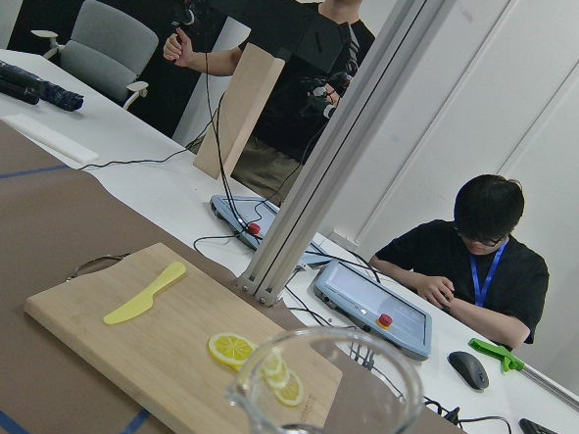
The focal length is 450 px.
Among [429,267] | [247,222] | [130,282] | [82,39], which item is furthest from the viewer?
[82,39]

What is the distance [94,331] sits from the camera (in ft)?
1.54

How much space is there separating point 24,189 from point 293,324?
443 millimetres

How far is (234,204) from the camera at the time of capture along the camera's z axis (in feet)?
3.82

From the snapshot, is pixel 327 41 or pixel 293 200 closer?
pixel 293 200

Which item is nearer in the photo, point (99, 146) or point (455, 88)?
point (99, 146)

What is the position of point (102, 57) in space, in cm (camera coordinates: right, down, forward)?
(-103.1, -88.1, 249.4)

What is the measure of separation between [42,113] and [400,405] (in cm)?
123.3

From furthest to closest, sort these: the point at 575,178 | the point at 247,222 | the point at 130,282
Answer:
the point at 575,178
the point at 247,222
the point at 130,282

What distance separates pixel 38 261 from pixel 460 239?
135.7 centimetres

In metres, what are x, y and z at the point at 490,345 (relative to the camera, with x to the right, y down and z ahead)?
(0.552, 0.353, 1.248)

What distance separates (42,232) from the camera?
596 mm

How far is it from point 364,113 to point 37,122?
87.7 cm

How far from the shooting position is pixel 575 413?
1.18 m

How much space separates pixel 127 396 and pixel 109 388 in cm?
2.0

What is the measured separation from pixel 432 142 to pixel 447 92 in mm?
258

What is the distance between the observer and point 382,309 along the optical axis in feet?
3.56

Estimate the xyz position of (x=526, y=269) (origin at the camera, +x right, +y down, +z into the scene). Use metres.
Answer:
(0.786, 0.176, 1.509)

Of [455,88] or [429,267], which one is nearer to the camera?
[429,267]

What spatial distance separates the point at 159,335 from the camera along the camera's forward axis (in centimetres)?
51.1

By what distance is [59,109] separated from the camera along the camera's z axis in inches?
49.37

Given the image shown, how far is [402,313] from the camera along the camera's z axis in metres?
1.11

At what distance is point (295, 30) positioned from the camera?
3.953ft
